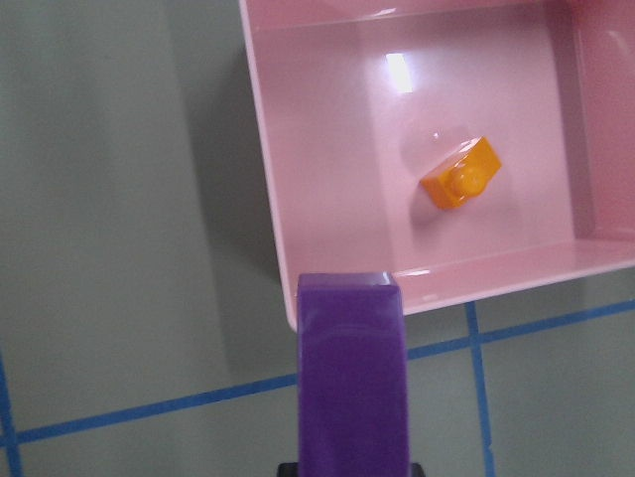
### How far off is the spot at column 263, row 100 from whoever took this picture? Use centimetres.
roughly 38.8 centimetres

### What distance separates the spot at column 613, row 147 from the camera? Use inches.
roughly 16.3 inches

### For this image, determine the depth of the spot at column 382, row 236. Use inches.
roughly 16.1 inches

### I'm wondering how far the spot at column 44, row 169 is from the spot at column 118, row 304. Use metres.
roughly 0.121 metres

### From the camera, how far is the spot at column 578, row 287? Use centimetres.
roughly 44.5 centimetres

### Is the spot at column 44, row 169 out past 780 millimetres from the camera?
no

